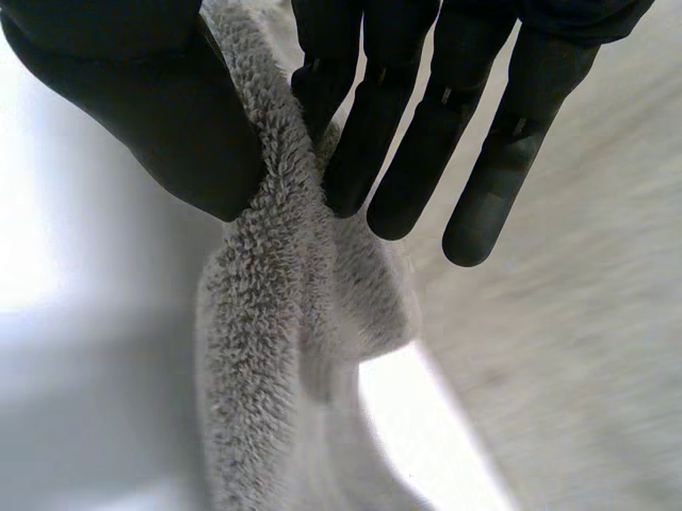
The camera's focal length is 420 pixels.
Which is nearest the camera out of the point at (635, 461) and the point at (134, 265)?
(A) the point at (635, 461)
(B) the point at (134, 265)
-> B
Which is nearest the camera out of the point at (590, 449) and the point at (183, 258)?
(A) the point at (590, 449)
(B) the point at (183, 258)
-> B
Which is nearest the camera out of the point at (613, 378) and the point at (123, 167)?
(A) the point at (123, 167)
(B) the point at (613, 378)
-> A
How far off is the point at (134, 265) from the point at (593, 470)?
(A) 124.4 centimetres
(B) 57.6 centimetres
-> B
What is the distance between the point at (635, 461) and the point at (590, 449), measured point to point?
(A) 4.6 centimetres
(B) 2.8 centimetres
(C) 1.0 centimetres
(D) 1.7 centimetres
-> A
please estimate depth for the point at (593, 470)
(A) 35.1 centimetres
(B) 51.8 centimetres
-> B
